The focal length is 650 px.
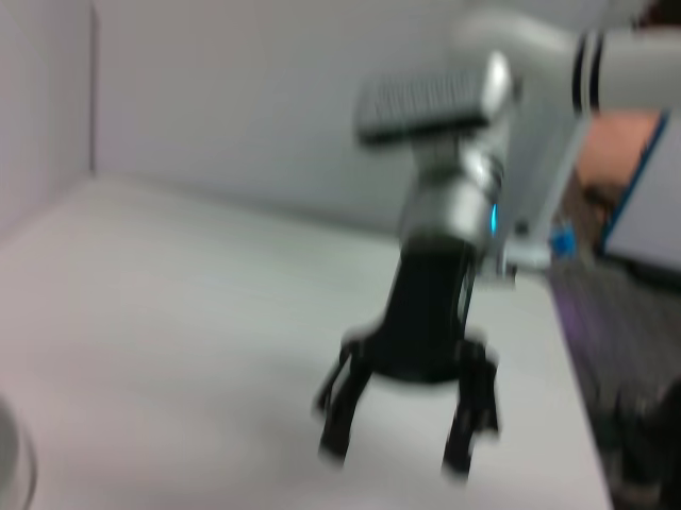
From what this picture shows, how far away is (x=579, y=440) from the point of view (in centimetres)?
55.4

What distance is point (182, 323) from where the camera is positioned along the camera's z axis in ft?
1.911

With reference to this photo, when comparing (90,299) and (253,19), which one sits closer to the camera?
(90,299)

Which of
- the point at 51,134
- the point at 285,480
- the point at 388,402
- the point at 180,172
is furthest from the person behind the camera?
the point at 180,172

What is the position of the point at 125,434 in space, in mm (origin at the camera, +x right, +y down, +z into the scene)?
(-148, 125, 466)

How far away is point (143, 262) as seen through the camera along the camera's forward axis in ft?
2.130

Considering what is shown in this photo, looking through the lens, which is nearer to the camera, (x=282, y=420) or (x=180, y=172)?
(x=282, y=420)

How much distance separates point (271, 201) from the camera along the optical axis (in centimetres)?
83.1

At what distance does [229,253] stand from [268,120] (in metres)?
0.189

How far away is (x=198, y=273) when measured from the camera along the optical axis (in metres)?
0.653

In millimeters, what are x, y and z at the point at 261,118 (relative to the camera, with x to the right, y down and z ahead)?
(-87, -171, 785)

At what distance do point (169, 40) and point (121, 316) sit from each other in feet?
1.121

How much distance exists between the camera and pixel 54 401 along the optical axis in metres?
0.480

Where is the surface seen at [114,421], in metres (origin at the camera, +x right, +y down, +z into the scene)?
(-0.159, 0.118, 0.475)

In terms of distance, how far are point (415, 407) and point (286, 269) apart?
21.9 centimetres

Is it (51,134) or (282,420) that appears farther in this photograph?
(51,134)

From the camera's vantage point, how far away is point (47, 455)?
17.27 inches

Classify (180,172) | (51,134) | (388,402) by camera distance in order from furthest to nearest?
(180,172)
(51,134)
(388,402)

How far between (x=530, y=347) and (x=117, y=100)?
55.0cm

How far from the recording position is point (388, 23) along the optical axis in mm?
720

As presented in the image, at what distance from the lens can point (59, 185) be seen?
0.730 meters

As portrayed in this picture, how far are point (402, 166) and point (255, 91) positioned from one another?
0.202 meters

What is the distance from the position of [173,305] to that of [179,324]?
0.096 feet
